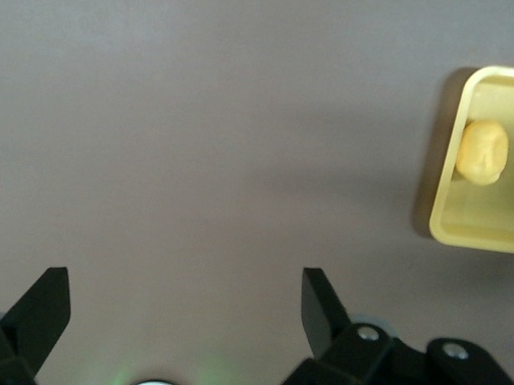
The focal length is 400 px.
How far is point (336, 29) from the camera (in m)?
0.551
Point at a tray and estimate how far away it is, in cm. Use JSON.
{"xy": [449, 191], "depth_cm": 58.9}
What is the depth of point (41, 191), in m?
0.628
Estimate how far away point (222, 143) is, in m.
0.593
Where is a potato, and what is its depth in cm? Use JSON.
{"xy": [482, 152], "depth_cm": 53.4}
